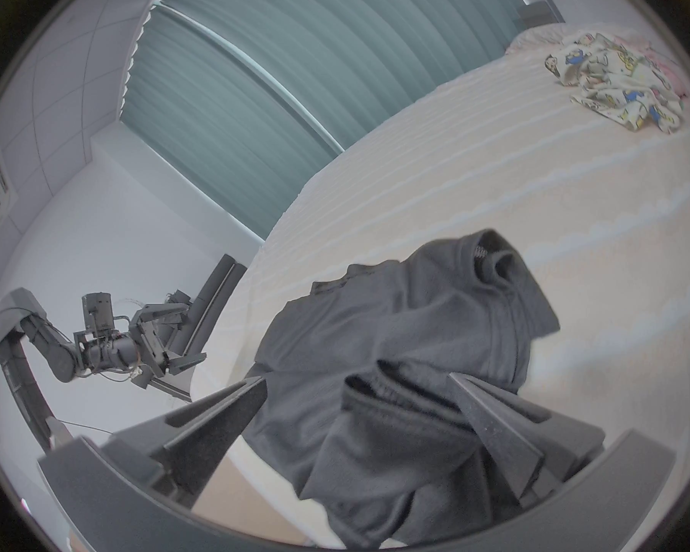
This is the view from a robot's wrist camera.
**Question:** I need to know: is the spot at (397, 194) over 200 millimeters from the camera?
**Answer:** yes

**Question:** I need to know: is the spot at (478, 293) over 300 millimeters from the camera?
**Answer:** no

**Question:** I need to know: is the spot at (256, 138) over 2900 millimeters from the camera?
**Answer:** no

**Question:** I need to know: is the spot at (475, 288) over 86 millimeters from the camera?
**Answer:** yes

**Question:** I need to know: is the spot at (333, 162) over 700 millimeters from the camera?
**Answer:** yes

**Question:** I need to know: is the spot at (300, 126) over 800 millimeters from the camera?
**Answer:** yes

